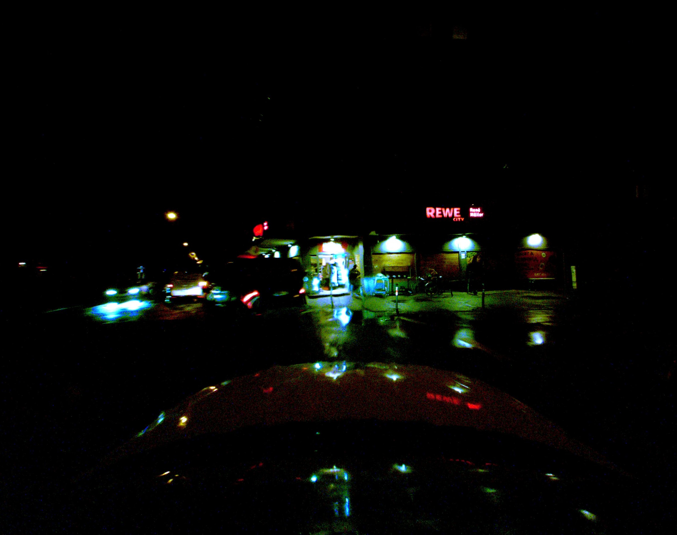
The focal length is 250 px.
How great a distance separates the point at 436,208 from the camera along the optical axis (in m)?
13.2

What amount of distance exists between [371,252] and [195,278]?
10676 mm

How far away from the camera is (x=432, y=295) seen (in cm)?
1325

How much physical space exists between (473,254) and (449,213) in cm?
375

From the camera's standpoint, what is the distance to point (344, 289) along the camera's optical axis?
17147mm

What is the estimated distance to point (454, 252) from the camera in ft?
50.0

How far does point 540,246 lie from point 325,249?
1325 centimetres

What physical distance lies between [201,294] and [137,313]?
4.83m

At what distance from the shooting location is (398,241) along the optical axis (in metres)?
15.0

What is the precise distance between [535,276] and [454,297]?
24.3 feet

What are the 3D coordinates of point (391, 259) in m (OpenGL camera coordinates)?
(2.87, 0.41, -14.92)

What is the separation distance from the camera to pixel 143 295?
62.2ft

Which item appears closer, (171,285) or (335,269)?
(171,285)

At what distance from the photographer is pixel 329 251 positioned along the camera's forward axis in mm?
15731

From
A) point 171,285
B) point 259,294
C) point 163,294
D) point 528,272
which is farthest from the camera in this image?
point 163,294

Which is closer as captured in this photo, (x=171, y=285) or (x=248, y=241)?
(x=171, y=285)

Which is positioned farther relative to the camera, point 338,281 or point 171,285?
point 338,281

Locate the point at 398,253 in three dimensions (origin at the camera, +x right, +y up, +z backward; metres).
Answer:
(3.29, 0.76, -14.95)

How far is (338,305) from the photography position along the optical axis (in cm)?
1125

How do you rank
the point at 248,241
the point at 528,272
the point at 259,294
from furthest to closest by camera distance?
1. the point at 248,241
2. the point at 528,272
3. the point at 259,294

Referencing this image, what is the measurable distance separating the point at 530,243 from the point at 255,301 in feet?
54.7

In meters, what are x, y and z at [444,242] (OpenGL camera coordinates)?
(6.06, 1.38, -15.16)

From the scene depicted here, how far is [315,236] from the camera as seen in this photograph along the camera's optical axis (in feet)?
50.6
